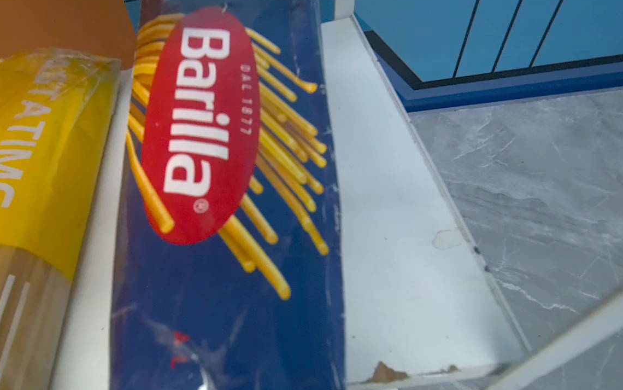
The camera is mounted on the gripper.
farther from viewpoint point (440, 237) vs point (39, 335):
point (440, 237)
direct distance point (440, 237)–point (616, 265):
25.5 centimetres
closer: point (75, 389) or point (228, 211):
point (228, 211)
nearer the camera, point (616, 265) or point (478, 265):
point (478, 265)
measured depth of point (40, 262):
11.4 centimetres
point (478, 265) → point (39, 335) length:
15.3 centimetres
